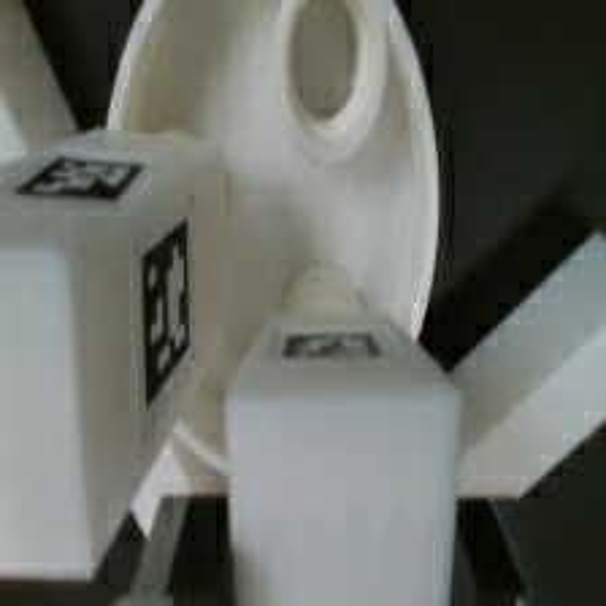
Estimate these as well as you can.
**Question:** Can you tell how far the surface at (531, 450) is from the camera?
A: 0.080 metres
B: 0.148 metres
C: 0.043 metres
D: 0.274 metres
**Answer:** B

**Question:** Can you tell how far the surface at (566, 33) is from the camera?
A: 0.269 metres
B: 0.151 metres
**Answer:** B

**Question:** Can you tell how far the surface at (550, 250) is from the camera?
A: 0.082 metres
B: 0.167 metres
C: 0.342 metres
D: 0.700 metres
**Answer:** B

**Question:** Can you tell how far the surface at (17, 131) is from the camera?
A: 0.125 metres
B: 0.256 metres
C: 0.366 metres
D: 0.179 metres
**Answer:** A

**Question:** Can you tell how far the surface at (547, 366) is from the camera?
A: 0.076 metres
B: 0.145 metres
**Answer:** B

